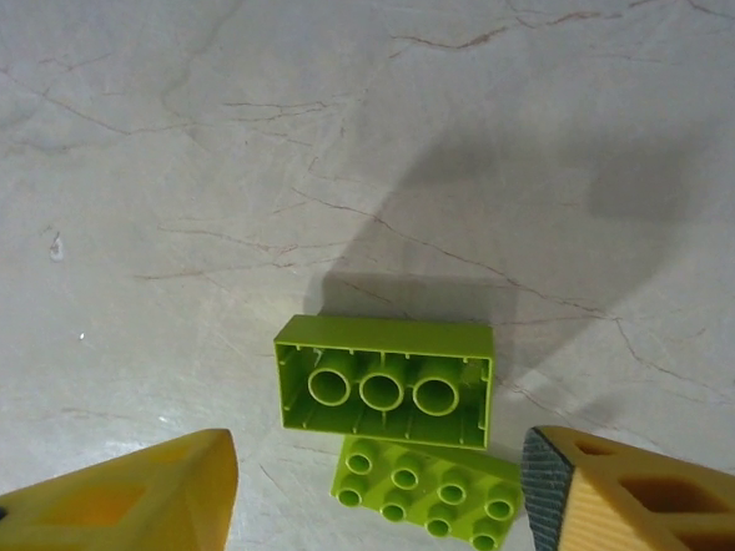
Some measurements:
### Taking the spot at pixel (220, 474) as the reference, how far behind it is the upturned lime plate seen at (384, 383) in depth? (in centimetres) Format: JSON
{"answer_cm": 6.5}

### Pick the nearer of the studs-up lime plate seen at (431, 493) and the spot at pixel (50, 515). Format: JSON
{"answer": "spot at pixel (50, 515)"}

### the spot at pixel (18, 282) further than 8.4 cm from cam
Format: JSON
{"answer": true}

### What's the camera depth reading for the spot at pixel (55, 56)? (in centimetres) Format: JSON
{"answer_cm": 15.2}

